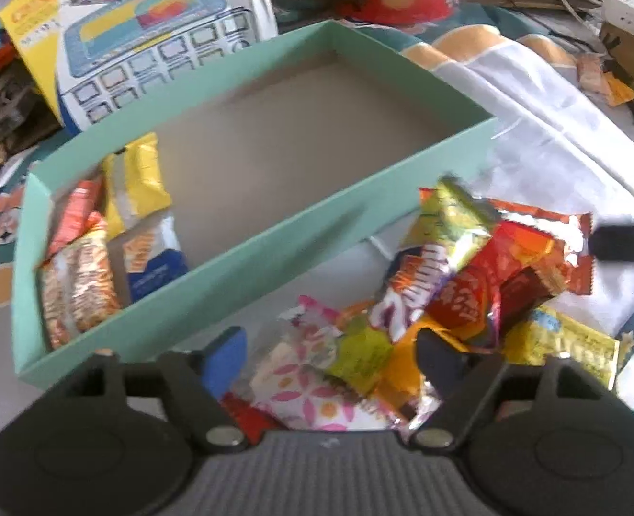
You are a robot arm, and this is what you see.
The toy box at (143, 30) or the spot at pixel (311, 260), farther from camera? the toy box at (143, 30)
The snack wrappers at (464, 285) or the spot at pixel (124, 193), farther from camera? the spot at pixel (124, 193)
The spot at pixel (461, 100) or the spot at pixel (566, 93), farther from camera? the spot at pixel (566, 93)
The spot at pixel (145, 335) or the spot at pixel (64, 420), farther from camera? the spot at pixel (145, 335)
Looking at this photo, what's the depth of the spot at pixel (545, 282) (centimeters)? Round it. ~18 cm
